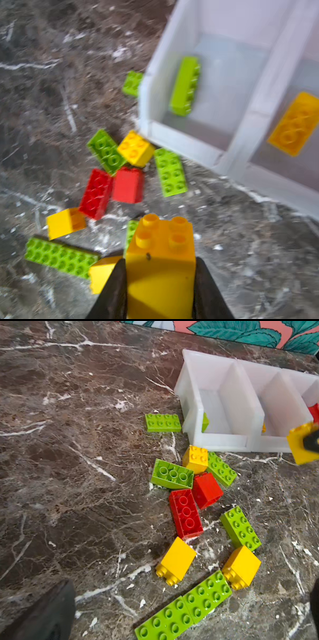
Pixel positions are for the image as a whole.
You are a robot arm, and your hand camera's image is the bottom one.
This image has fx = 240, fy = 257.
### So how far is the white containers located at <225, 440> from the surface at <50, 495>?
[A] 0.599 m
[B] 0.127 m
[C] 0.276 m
C

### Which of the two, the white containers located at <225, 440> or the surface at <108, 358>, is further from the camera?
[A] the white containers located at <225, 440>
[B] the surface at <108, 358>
B

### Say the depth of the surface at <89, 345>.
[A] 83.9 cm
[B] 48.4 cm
B

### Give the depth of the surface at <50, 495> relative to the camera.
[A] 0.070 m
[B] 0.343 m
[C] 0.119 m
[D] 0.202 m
B

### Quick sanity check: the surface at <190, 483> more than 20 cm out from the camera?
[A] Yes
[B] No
A

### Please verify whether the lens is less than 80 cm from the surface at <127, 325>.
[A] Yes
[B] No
A

